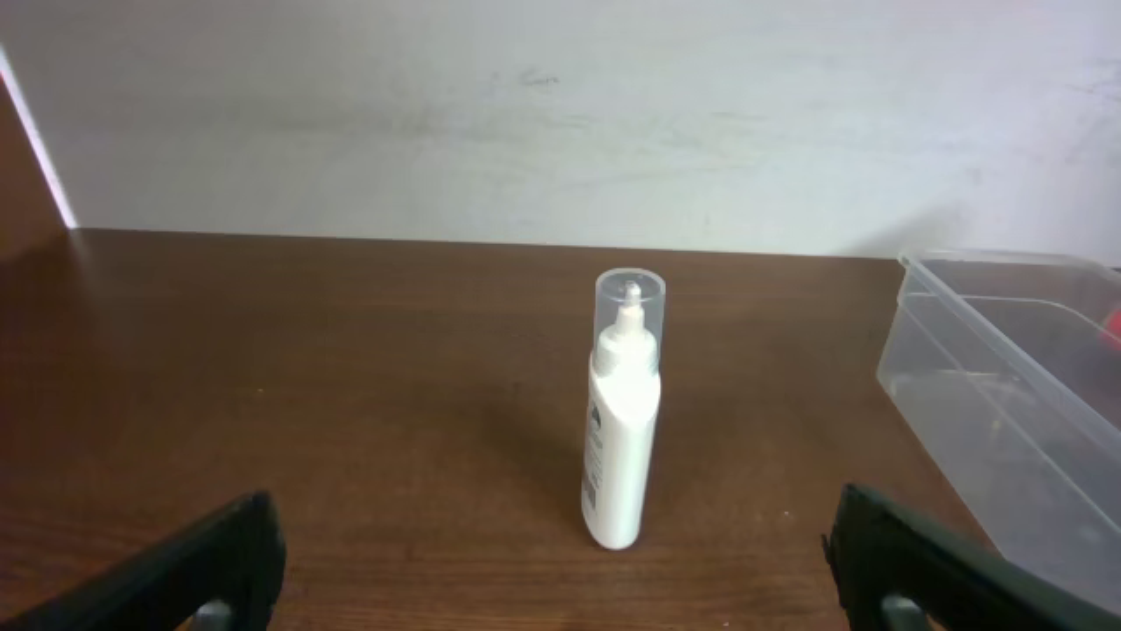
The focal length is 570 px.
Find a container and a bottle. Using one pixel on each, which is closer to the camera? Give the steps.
Container: pixel (999, 375), depth ≈ 29.0 cm
Bottle: pixel (624, 379), depth ≈ 24.5 cm
Compare the depths: 24.5 < 29.0
Answer: bottle
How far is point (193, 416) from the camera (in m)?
0.365
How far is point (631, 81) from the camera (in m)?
0.539
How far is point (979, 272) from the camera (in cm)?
37.8
